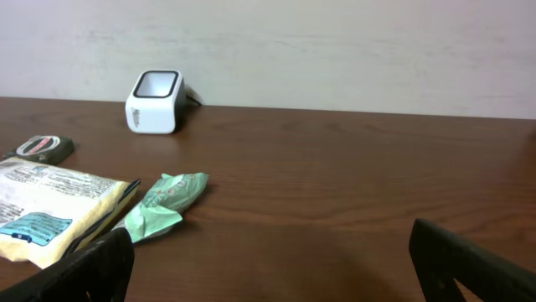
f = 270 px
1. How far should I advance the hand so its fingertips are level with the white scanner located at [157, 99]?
~0.389 meters
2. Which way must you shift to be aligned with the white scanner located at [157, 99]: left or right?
Left
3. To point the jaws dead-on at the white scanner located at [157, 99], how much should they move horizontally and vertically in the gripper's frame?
Left 0.190 meters / down 0.044 meters
